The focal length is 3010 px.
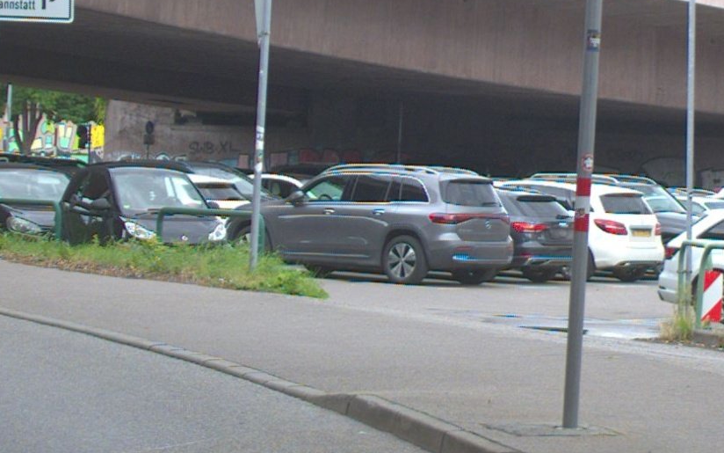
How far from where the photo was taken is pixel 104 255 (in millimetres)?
33798

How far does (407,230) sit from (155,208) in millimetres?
5964

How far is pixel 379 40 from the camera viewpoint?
223 feet

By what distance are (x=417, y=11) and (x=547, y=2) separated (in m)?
4.31

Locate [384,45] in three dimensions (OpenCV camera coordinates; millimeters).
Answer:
(500, -4072, 68188)

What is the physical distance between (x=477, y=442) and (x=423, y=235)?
2855 centimetres

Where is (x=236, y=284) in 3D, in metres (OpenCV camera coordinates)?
(-1.23, 0.56, 29.65)

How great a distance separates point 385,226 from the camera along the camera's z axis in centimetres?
4349

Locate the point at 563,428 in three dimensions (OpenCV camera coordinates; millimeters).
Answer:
(1041, 1037, 15529)

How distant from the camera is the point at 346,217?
44.0 metres

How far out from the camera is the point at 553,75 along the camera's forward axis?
73169mm

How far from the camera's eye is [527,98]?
255ft

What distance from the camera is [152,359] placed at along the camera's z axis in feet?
70.4

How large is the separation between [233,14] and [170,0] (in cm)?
213

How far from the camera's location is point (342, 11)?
219 ft

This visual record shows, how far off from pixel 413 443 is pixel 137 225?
2171 centimetres

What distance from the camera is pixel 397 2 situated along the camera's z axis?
6850 centimetres
